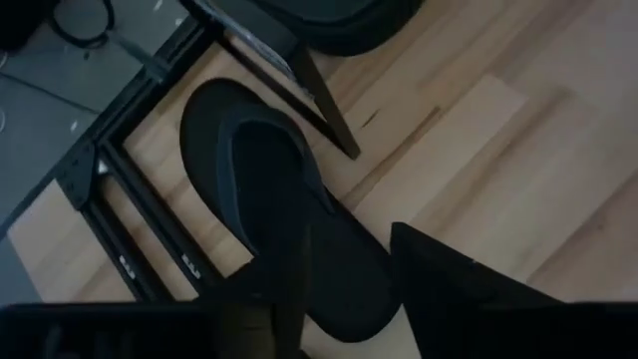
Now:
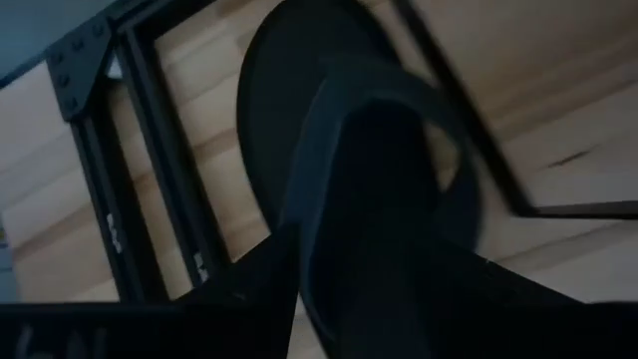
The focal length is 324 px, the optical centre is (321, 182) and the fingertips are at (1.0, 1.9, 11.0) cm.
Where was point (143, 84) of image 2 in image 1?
[122, 170]
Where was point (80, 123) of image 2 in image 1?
[87, 209]
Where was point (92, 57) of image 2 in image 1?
[85, 166]
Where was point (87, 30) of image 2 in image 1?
[78, 151]
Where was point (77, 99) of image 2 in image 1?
[81, 195]
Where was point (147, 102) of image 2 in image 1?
[128, 180]
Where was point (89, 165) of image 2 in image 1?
[101, 233]
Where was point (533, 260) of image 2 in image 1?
[361, 190]
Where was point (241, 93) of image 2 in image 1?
[183, 153]
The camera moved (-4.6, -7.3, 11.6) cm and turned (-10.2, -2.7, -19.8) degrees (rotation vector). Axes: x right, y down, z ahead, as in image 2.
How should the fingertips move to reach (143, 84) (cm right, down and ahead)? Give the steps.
Same point in image 1: (122, 170)
Lens distortion: small
Without the rotation = (122, 170) rotated by (10.2, 2.7, 19.8) degrees = (160, 48)
Shift in y = 48 − 84 = -36 px
Pixels from centre = 48 − 182 = -134 px
Depth = (focal length × move down − pixels from centre × move ahead) ÷ shift = (324 × (-7.3) − (-134) × 11.6) ÷ (-36) = (-2365.2 − (-1554.4)) ÷ (-36) = -810.8 ÷ (-36) = 22.5 cm
Right of the camera ≈ -12.5 cm
Down from the camera ≈ -6.9 cm
Offset = (right, down, depth) − fingertips = (-12.5, -6.9, 22.5) − (1.0, 1.9, 11.0) = (-13.5, -8.8, 11.5) cm
Is that point where the fingertips would close? no
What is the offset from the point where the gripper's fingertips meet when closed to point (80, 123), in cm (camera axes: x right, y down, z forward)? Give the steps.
Same point in image 1: (87, 209)
Lens distortion: small
Without the rotation = (87, 209) rotated by (10.2, 2.7, 19.8) degrees = (119, 75)
Shift in y = 75 − 123 = -48 px
Pixels from centre = 75 − 182 = -107 px
Depth = (focal length × move down − pixels from centre × move ahead) ÷ shift = (324 × (-7.3) − (-107) × 11.6) ÷ (-48) = (-2365.2 − (-1241.2)) ÷ (-48) = -1124 ÷ (-48) = 23.4 cm
Right of the camera ≈ -17.6 cm
Down from the camera ≈ -4.4 cm
Offset = (right, down, depth) − fingertips = (-17.6, -4.4, 23.4) − (1.0, 1.9, 11.0) = (-18.6, -6.3, 12.4) cm
Is that point where the fingertips would close? no
